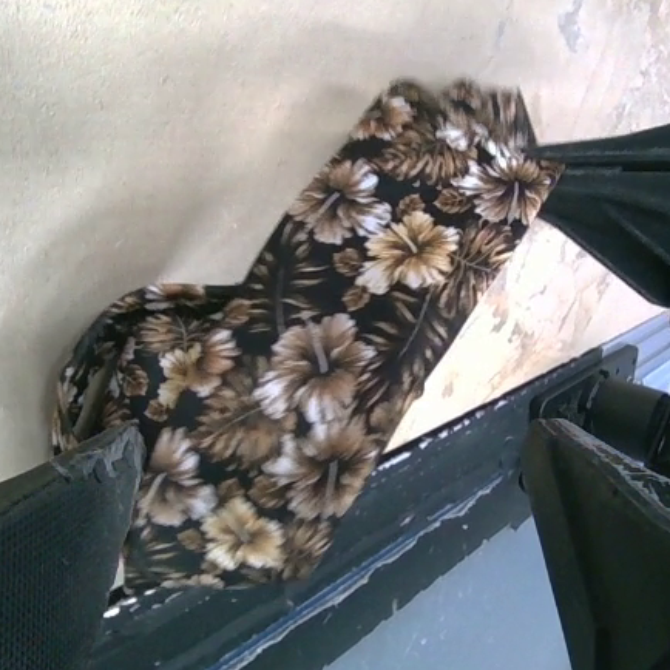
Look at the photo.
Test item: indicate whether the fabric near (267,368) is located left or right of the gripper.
Left!
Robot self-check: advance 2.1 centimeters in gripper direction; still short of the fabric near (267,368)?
yes
